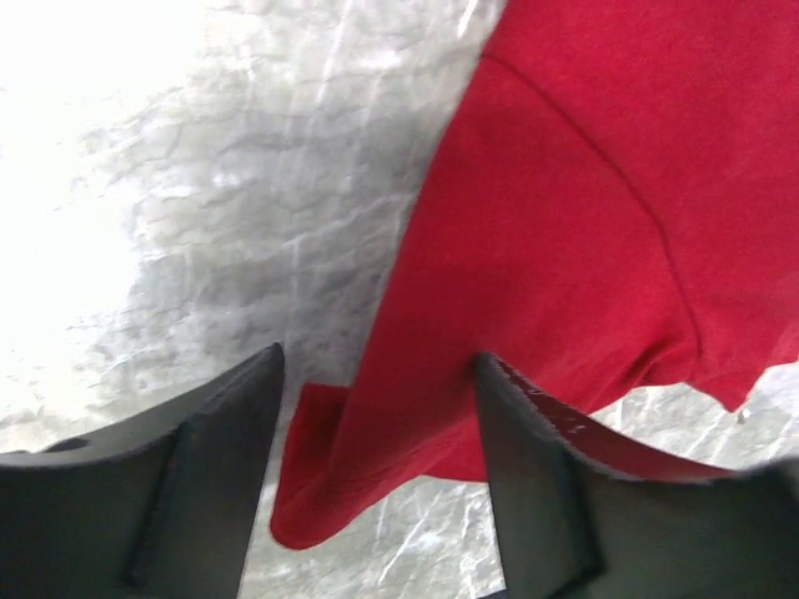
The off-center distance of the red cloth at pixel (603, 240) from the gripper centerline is 0.079 metres right.
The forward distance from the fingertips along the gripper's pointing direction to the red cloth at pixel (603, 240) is 0.048 metres.
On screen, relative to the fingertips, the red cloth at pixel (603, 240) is higher.
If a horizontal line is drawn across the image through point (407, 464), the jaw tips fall above it.
